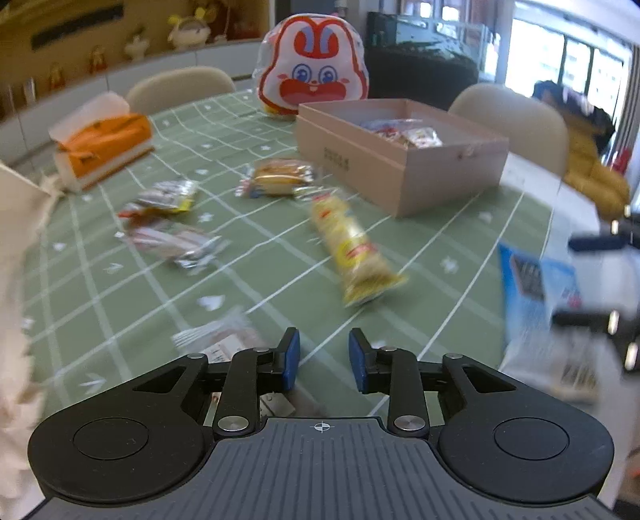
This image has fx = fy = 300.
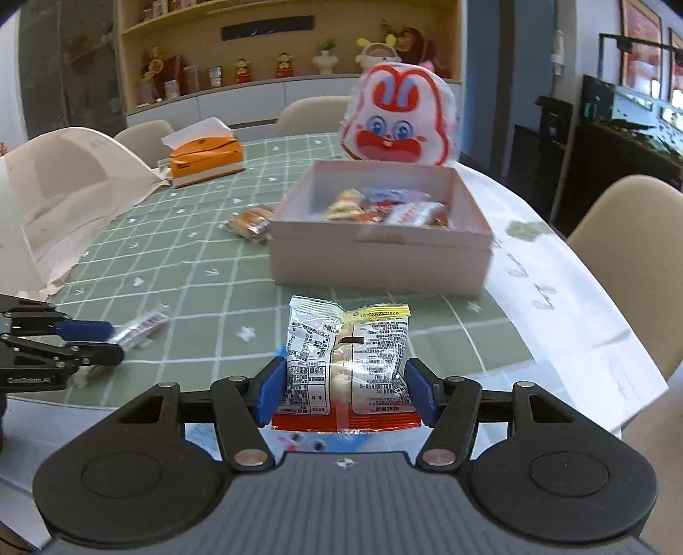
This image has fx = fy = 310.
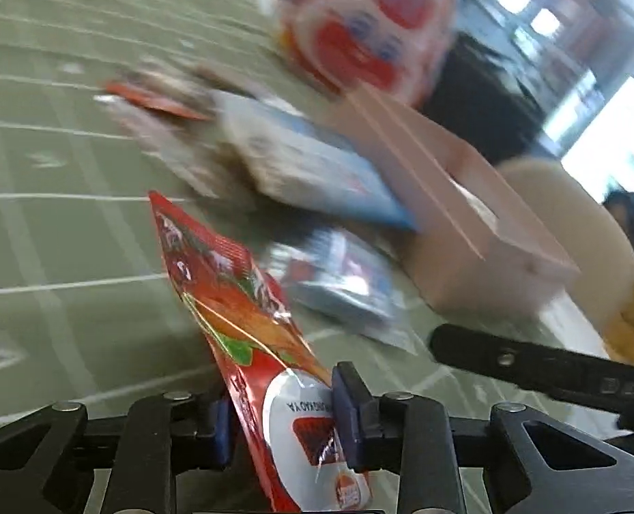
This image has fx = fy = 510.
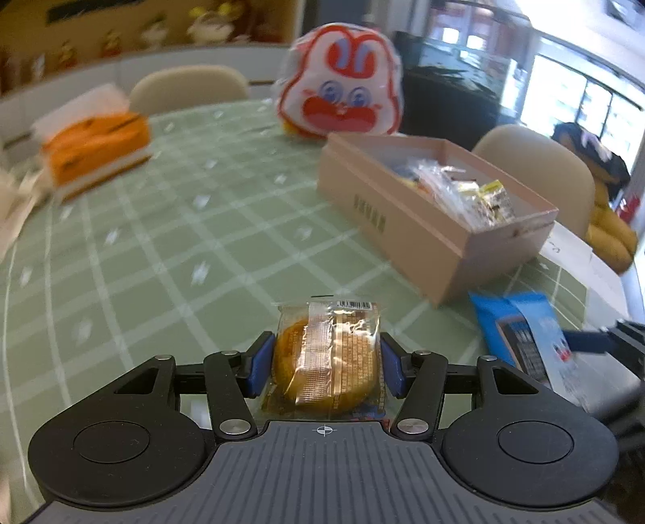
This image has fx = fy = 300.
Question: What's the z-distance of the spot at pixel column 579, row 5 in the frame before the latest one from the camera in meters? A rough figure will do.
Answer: Around 2.31 m.

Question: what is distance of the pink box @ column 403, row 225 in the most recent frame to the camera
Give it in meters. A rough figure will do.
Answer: I'd estimate 0.23 m.

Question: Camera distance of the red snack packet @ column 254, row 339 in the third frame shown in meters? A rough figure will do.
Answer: The camera is 0.14 m from the red snack packet @ column 254, row 339 in the third frame shown.

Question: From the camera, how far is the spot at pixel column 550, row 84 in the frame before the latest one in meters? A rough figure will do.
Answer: 2.09 m.

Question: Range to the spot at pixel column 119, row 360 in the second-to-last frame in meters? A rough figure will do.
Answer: Roughly 0.17 m from the viewpoint.

